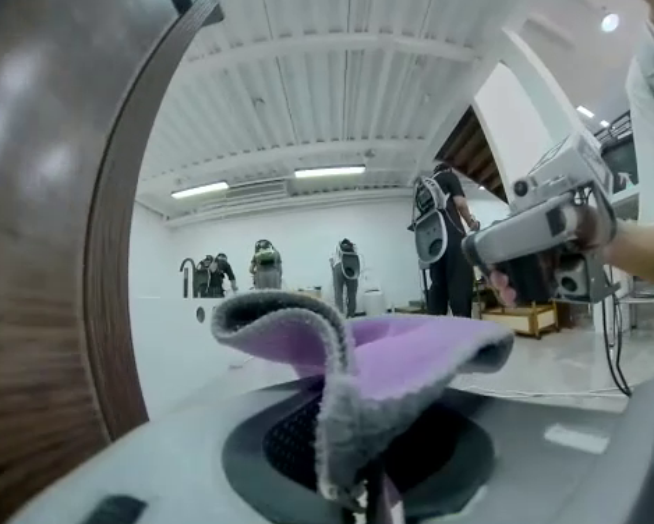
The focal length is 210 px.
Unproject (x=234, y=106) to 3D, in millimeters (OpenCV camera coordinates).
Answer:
(-1189, -1964, 2248)

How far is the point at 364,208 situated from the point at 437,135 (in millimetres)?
2158

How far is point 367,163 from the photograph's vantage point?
3551 mm

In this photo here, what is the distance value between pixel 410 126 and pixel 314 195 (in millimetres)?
2342

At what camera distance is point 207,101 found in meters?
2.066

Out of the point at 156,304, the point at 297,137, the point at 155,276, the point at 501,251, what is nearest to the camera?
the point at 501,251

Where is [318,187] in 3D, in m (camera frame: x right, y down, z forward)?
(-0.197, -1.658, 4.559)

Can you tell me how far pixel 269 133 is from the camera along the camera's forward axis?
2.824 m

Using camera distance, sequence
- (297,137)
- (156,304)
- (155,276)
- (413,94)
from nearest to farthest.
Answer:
(156,304), (413,94), (297,137), (155,276)

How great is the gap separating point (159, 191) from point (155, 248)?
131.9cm

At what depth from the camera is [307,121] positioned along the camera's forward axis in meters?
2.684

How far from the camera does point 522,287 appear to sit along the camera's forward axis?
13.6 cm

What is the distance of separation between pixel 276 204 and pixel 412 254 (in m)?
3.099

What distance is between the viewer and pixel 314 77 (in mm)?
1980

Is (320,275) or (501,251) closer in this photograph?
(501,251)

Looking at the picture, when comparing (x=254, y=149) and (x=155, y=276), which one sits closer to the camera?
(x=254, y=149)

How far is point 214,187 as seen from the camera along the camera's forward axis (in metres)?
3.445

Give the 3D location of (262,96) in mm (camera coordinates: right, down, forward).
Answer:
(-810, -2013, 2177)

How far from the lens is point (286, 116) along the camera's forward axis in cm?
254.3

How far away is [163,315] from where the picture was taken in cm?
94.2

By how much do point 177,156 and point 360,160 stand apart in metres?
3.122

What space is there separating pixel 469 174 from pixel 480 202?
1.530 meters

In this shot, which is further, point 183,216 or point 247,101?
point 183,216
